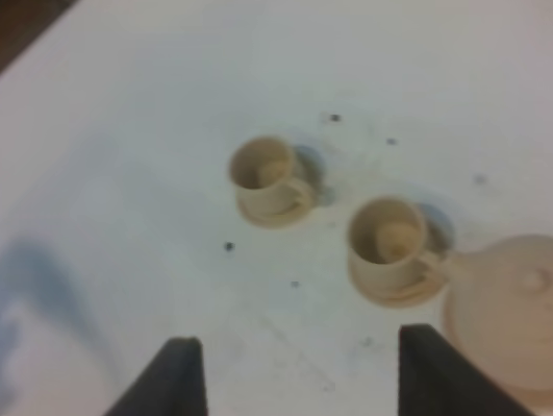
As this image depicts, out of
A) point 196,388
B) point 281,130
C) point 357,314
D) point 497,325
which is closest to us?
point 196,388

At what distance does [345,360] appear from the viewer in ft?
1.409

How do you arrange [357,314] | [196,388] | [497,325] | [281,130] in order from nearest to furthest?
[196,388], [497,325], [357,314], [281,130]

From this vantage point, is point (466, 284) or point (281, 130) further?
point (281, 130)

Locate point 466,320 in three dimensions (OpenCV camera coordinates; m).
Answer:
(0.107, 0.064, 0.364)

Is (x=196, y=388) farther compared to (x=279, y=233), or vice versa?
(x=279, y=233)

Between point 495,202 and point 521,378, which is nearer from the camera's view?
point 521,378

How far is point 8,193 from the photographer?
62.6 cm

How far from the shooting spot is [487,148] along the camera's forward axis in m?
0.472

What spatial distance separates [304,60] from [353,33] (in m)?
0.050

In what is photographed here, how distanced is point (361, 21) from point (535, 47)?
154 mm

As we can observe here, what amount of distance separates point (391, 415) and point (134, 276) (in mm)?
236

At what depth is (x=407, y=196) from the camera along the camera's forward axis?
475 mm

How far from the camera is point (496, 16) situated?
1.743 feet

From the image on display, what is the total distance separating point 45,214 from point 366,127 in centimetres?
30.8

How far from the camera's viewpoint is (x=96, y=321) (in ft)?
1.690

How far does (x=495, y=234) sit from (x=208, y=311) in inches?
8.47

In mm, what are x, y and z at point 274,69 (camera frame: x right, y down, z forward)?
(-2, -129, 588)

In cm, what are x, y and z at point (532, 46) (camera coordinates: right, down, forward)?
(20.1, -12.7, 50.4)

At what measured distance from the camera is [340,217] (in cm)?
48.6

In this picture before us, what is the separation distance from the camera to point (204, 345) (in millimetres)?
471

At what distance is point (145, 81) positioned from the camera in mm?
640

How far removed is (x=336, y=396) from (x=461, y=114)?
0.234m
